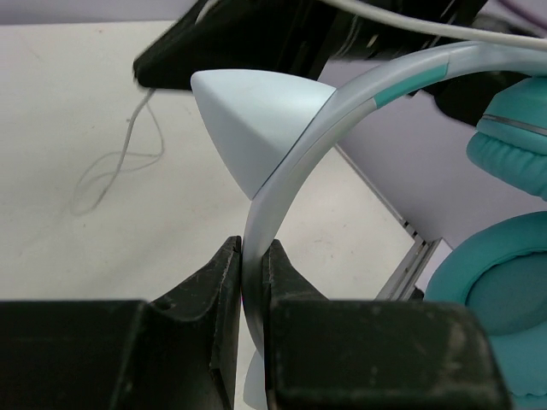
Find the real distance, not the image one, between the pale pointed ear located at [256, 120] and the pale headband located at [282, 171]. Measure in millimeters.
19 mm.

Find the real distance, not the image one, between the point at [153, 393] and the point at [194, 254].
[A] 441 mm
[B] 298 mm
A

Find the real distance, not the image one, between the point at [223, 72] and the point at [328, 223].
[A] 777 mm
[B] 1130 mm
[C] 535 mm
C

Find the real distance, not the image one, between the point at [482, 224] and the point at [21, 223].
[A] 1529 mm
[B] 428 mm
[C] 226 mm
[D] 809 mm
D

